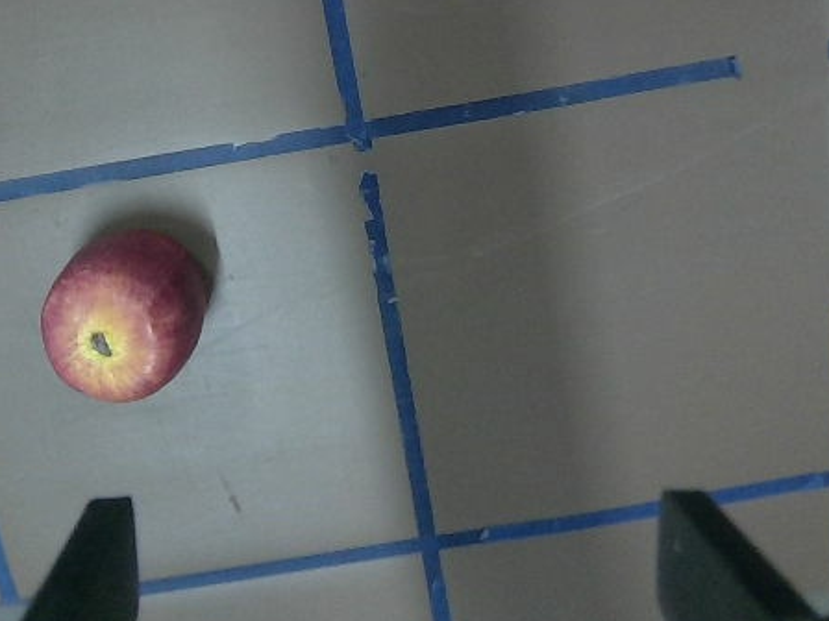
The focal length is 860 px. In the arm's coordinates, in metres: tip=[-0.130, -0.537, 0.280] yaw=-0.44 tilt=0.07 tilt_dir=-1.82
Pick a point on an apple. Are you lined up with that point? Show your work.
Apple: at (128, 300)
Going straight down, the gripper lands at: (345, 213)
Error right in the image ~ -0.099 m
Error up in the image ~ -0.024 m
Image right, in the arm's axes = (cos(yaw), sin(yaw)) = (cos(-0.44), sin(-0.44)) = (0.905, -0.426)
Image up, in the arm's axes = (-sin(yaw), cos(yaw)) = (0.426, 0.905)
Move = error right * image right + error up * image up = -0.099 * (0.905, -0.426) + (-0.024) * (0.426, 0.905) = (-0.100, 0.020) m
Goal = tip + move = (-0.130, -0.537) + (-0.100, 0.020) = (-0.230, -0.517) m
Distance to move = sqrt((-0.100)**2 + 0.020**2) = 0.102 m
Lined up (within 0.02 m)? 0.102 >= 0.02, so no
